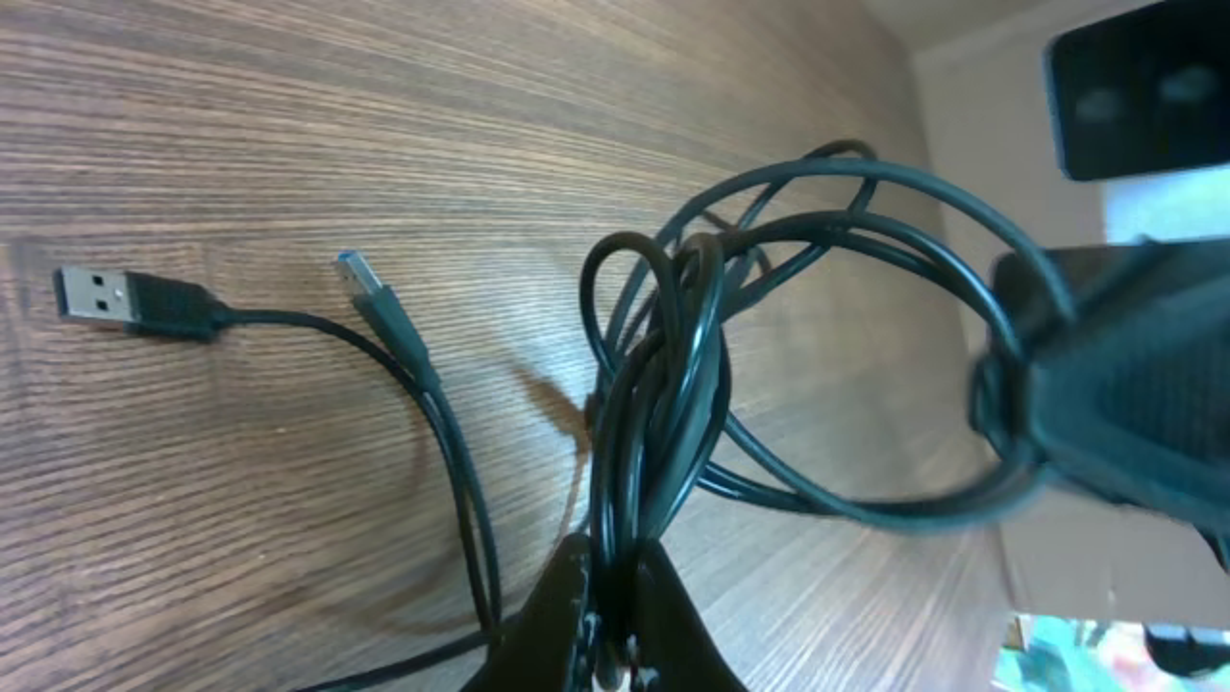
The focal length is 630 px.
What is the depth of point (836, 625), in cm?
41.0
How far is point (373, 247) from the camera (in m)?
0.20
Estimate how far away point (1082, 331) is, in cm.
12.6
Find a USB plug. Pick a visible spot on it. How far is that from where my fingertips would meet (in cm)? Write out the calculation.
Where the fingertips would meet: at (610, 568), depth ~ 9.5 cm
USB plug: at (143, 304), depth ~ 14.8 cm
Ahead = object depth - fingertip depth = 14.8 - 9.5 = 5.3 cm
Right of the fingertips ~ -11.3 cm
Down from the fingertips ~ -4.4 cm
Straight-line distance = sqrt(ahead**2 + right**2 + down**2) = sqrt(5.3**2 + (-11.3)**2 + (-4.4)**2) = 13.2 cm
